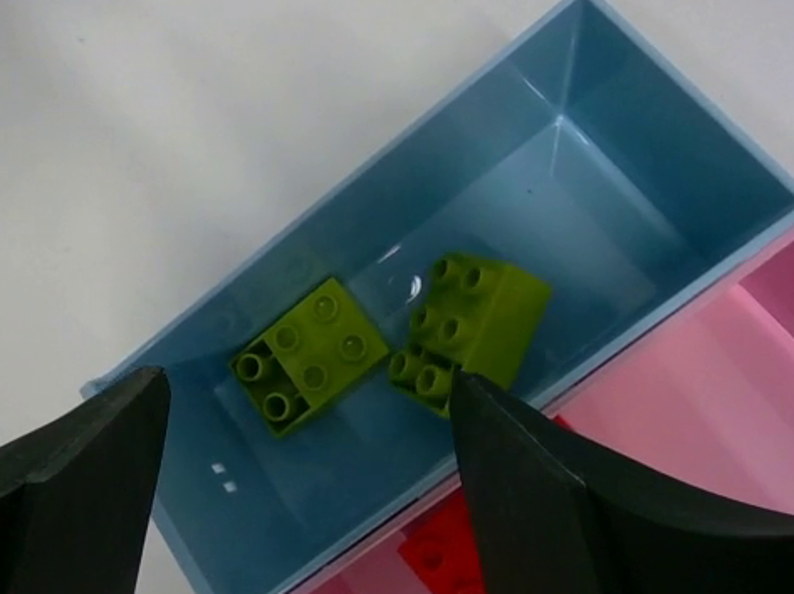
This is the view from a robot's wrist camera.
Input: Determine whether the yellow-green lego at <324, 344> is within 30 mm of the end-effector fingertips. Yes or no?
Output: no
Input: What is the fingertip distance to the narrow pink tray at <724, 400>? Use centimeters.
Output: about 13.6 cm
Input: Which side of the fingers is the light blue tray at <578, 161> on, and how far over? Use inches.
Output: 3.6 in to the right
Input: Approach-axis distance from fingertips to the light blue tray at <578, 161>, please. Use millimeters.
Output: about 95 mm
